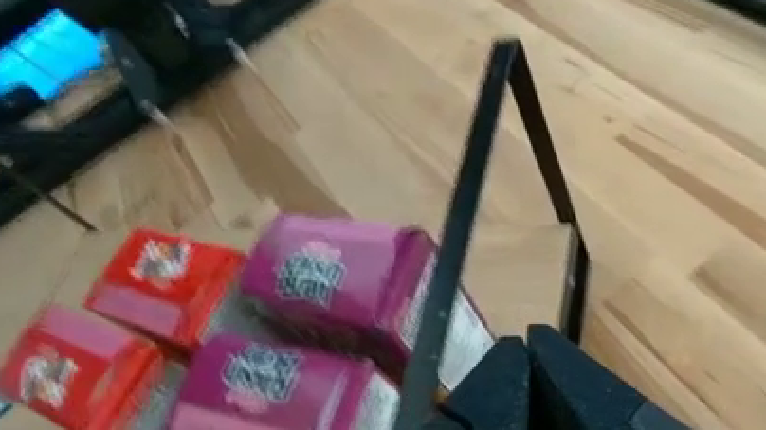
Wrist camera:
Depth comparison of the magenta cereal box at x=277, y=404 and the Raisin Bran box at x=164, y=290: the farther is the Raisin Bran box.
The real width of the Raisin Bran box at x=164, y=290 is roughly 4.4 centimetres.
